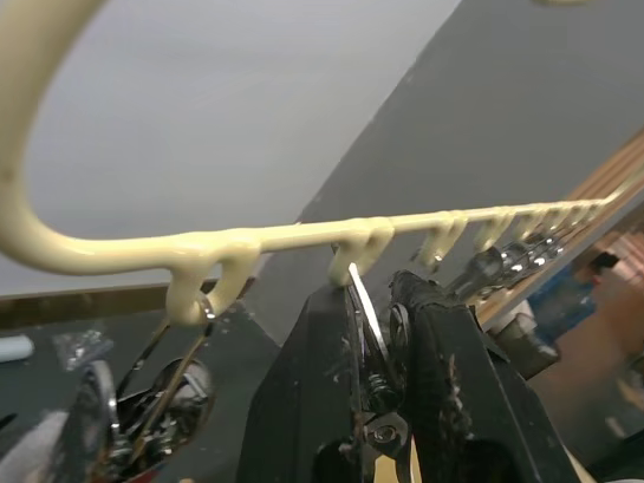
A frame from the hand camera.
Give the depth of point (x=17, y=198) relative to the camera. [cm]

It's 5.5 centimeters away.

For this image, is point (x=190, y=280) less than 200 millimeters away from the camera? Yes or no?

yes

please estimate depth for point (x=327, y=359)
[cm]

6.8 centimeters from the camera.

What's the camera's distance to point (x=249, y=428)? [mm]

The camera is 65 millimeters from point (x=249, y=428).

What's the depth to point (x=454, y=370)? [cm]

The depth is 6.6 centimeters.

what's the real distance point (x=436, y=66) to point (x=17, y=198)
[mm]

Around 999 millimeters, point to point.

